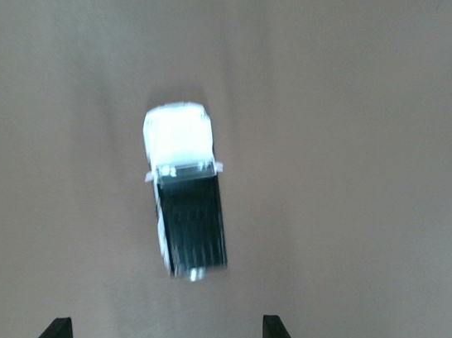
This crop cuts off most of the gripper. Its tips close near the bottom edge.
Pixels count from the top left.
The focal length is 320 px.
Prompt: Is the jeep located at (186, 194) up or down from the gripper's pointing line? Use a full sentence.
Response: For pointing at the jeep located at (186, 194), the required vertical shift in gripper coordinates is up.

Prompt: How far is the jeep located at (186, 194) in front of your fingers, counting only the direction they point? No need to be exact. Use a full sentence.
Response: The jeep located at (186, 194) lies ahead of the gripper tips, along the gripper axis, by 8 cm.

